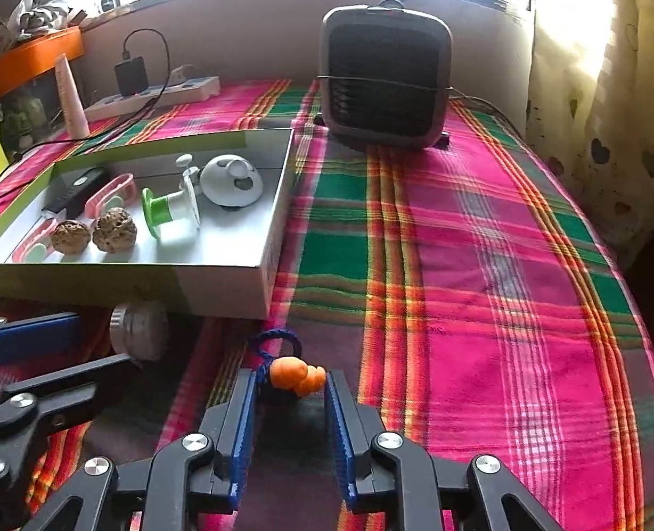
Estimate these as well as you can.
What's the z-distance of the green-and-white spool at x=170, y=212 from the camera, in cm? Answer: 17.8 cm
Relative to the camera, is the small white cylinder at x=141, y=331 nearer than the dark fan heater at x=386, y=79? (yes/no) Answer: yes
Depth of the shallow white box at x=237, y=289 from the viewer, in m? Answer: 0.133 m
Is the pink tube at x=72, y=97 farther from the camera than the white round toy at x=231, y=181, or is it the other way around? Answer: the pink tube
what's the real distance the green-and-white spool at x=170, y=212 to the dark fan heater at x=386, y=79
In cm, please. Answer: 20.3 cm
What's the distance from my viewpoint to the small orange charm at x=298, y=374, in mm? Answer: 108 mm
